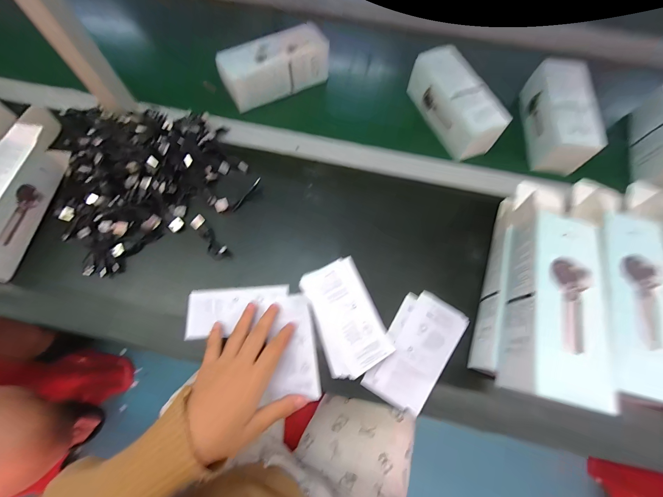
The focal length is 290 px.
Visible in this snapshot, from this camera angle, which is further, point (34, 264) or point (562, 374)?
point (34, 264)

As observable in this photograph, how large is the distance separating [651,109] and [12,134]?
35.84 inches

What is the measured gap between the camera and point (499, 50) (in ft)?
1.885

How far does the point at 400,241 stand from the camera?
42.0cm

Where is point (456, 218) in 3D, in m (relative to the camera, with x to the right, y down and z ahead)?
(0.178, -0.043, 0.410)

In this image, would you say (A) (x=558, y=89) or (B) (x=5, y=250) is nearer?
(B) (x=5, y=250)

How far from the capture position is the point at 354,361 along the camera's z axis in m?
0.319

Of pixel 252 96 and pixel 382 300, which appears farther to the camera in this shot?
pixel 252 96

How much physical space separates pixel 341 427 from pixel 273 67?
1.886 ft

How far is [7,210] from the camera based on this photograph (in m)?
0.343

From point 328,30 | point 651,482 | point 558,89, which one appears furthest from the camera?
point 651,482

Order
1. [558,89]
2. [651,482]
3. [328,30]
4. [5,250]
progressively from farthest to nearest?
[651,482] > [328,30] > [558,89] > [5,250]

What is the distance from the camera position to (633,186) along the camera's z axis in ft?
1.120

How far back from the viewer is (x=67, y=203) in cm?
38.6

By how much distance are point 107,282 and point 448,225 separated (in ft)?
1.499

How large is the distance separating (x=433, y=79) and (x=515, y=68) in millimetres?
291

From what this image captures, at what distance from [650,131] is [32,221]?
0.879 m

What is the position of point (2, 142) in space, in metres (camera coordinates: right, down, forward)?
(-0.418, -0.134, 0.368)

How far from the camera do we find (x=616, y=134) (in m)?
0.482

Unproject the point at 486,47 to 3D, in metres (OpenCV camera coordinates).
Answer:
(0.309, -0.400, 0.576)

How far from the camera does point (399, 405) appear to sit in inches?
12.66

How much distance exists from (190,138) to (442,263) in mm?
392

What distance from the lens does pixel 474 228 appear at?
15.81 inches
